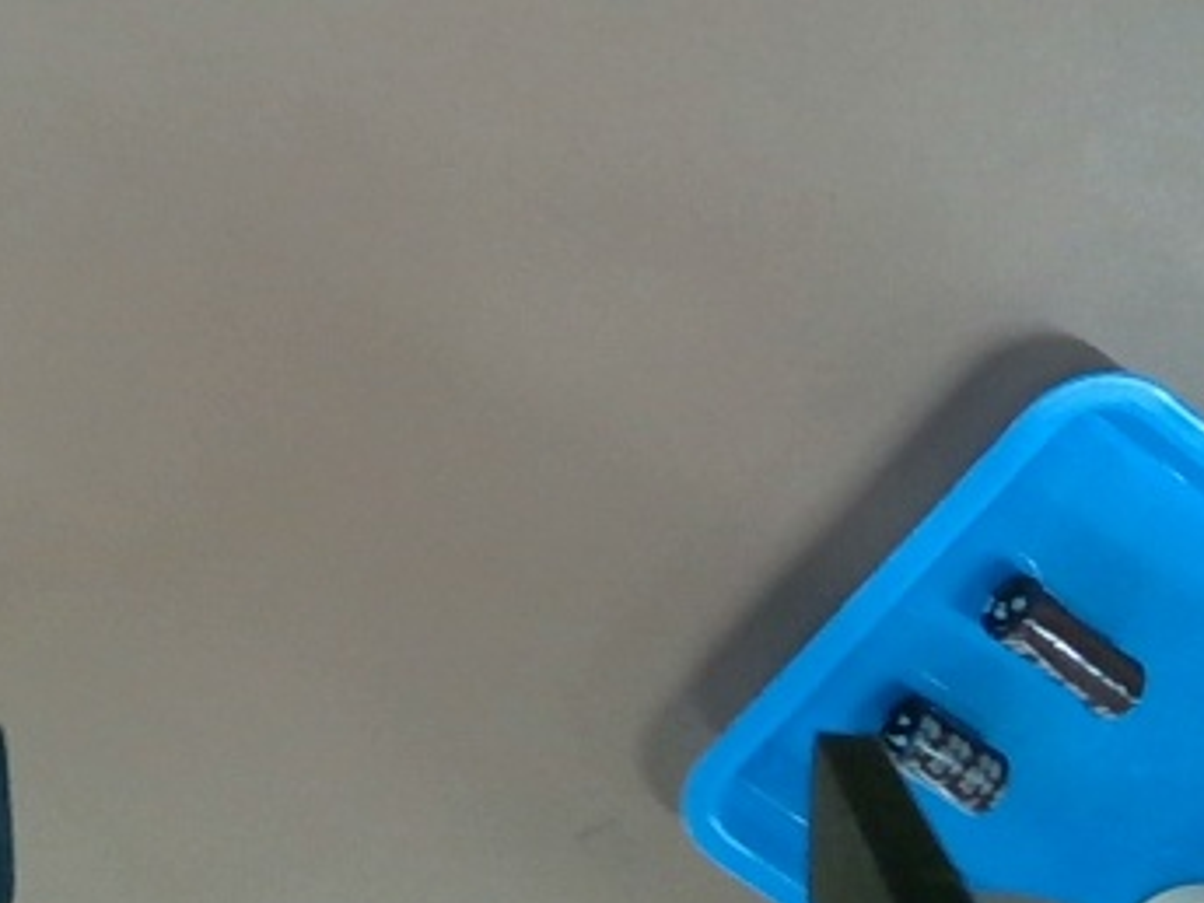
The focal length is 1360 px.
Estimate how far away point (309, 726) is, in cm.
59.0
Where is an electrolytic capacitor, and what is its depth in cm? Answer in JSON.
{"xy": [1030, 624], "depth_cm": 53.0}
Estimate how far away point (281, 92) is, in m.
0.513
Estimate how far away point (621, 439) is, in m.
0.547
